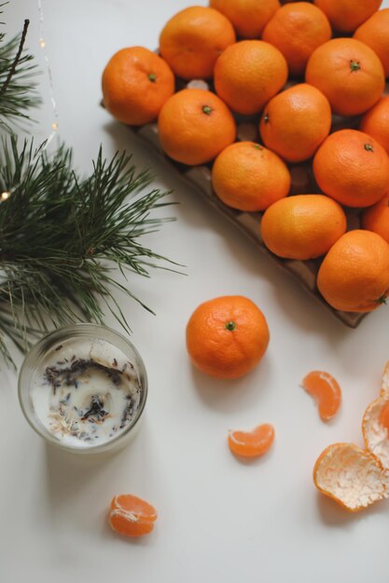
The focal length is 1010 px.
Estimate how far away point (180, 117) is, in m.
0.693
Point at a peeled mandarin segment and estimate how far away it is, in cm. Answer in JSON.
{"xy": [324, 392], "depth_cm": 71.6}
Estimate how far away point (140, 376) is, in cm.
66.4
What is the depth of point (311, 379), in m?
0.718
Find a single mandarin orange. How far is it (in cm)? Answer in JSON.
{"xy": [302, 226], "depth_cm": 67.7}
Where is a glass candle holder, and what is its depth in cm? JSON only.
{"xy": [84, 388], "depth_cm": 66.8}
